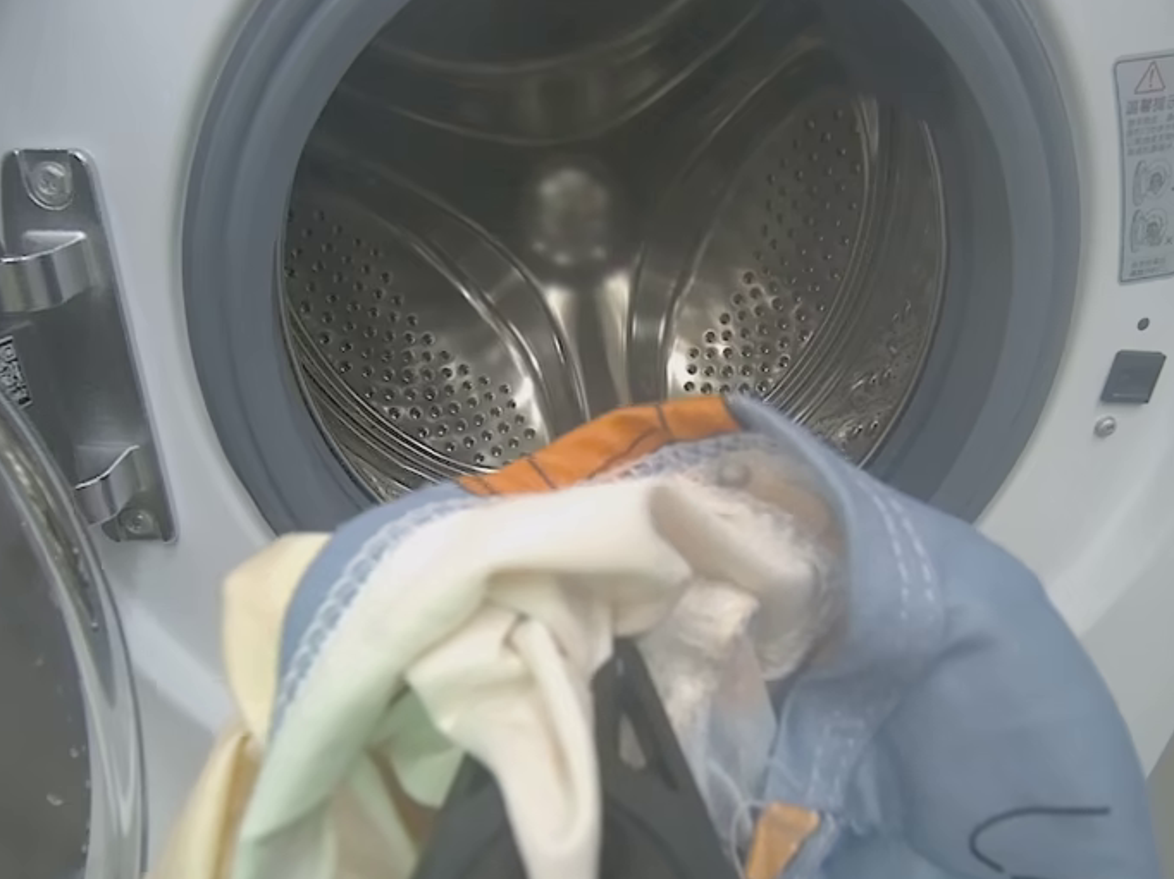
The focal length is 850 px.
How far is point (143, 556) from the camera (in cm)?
32.3
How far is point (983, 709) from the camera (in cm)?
10.6
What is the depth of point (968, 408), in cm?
34.9
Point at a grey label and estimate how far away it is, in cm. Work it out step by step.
Pixel: (1152, 74)
Endpoints: (1149, 56), (1154, 278)
Size in pixels = √((1154 − 1149)² + (278 − 56)²) = 222 px
Actual size ≈ 7.9 cm
Depth = focal length × actual size ÷ size in pixels = 850 × 7.9 ÷ 222 = 30.2 cm
